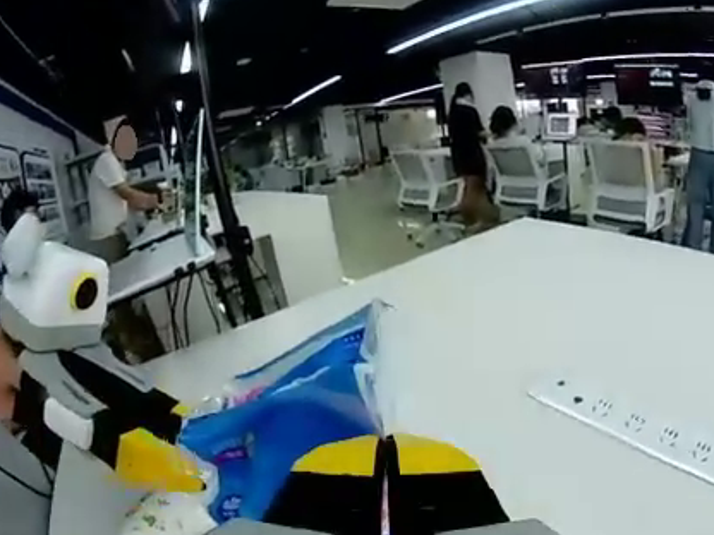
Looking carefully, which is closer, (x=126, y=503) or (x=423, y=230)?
(x=126, y=503)

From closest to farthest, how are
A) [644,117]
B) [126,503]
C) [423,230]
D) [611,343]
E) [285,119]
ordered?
1. [126,503]
2. [611,343]
3. [644,117]
4. [423,230]
5. [285,119]

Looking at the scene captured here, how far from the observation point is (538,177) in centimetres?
244.7

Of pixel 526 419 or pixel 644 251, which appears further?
pixel 644 251

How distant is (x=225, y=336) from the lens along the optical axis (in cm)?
62.2

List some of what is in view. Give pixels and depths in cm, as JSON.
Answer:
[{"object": "small paper roll", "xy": [167, 525], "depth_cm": 20.3}, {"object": "white power strip", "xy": [651, 434], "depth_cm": 23.2}]

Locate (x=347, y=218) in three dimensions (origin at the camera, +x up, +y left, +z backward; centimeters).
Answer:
(59.2, 11.4, -436.1)

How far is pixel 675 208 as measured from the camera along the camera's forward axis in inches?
70.28

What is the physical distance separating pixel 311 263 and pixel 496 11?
3.84m

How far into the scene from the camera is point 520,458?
27.1 centimetres

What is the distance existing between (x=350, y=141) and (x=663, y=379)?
220.38 inches

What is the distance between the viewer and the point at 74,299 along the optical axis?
19.3 centimetres

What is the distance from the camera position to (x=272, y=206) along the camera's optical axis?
2.23 m

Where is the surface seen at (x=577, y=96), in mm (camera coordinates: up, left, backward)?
(1566, -1971, -2574)

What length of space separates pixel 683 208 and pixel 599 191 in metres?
0.75

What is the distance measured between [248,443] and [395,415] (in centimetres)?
24.2

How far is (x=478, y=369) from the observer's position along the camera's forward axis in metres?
0.41

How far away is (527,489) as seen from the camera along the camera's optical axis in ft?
0.78
